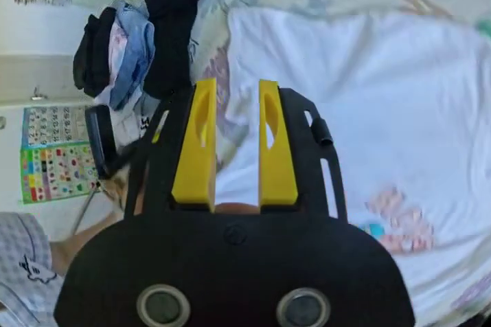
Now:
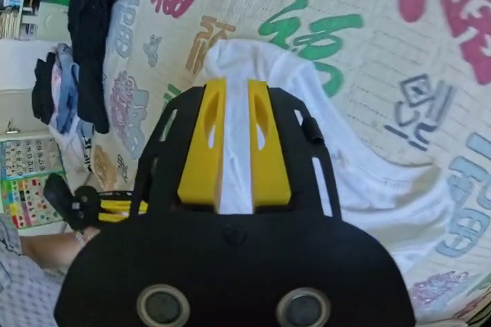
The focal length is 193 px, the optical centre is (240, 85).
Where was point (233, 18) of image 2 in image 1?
[448, 5]
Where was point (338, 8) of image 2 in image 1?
out of view
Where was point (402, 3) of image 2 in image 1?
out of view
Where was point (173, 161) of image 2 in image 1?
on the gripper
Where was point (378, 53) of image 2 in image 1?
out of view
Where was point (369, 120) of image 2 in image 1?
out of view
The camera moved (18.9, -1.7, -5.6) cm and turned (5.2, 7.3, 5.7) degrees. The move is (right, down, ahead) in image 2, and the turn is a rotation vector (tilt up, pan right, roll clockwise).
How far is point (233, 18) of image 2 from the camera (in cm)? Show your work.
Match in image 1: (448, 5)
Lens distortion: too large to triangulate
Depth by eye ≈ 20.2 cm
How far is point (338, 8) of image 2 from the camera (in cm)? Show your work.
Match in image 1: out of view, so can't triangulate
Depth by eye ≈ 14.4 cm
